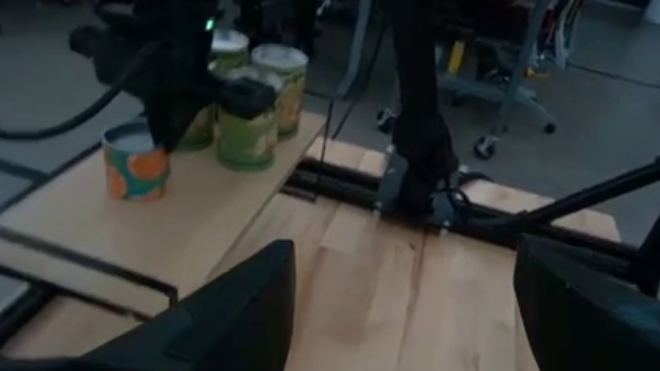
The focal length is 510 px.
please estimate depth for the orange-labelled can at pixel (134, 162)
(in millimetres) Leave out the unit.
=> 490
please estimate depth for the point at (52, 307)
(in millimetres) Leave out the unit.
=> 581
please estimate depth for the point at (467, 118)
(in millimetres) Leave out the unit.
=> 3174
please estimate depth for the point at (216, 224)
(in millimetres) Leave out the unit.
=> 505
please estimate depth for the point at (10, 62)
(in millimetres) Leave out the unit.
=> 2987
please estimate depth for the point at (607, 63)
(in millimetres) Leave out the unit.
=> 4628
